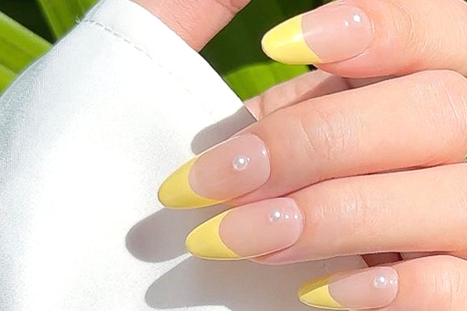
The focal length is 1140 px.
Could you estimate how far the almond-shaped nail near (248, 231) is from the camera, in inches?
8.2 inches.
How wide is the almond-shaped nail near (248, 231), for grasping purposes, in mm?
9 millimetres.
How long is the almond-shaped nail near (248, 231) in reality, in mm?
22 millimetres.
